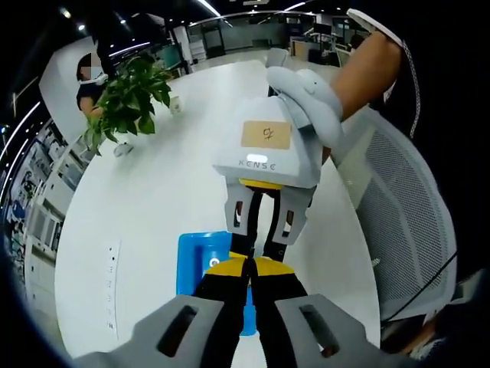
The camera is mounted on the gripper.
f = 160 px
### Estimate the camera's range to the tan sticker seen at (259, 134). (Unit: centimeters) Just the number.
7.9

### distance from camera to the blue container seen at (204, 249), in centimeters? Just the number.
28.1

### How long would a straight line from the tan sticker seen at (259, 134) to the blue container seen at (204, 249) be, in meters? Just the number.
0.264

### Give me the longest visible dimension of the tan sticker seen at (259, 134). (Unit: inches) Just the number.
1.0

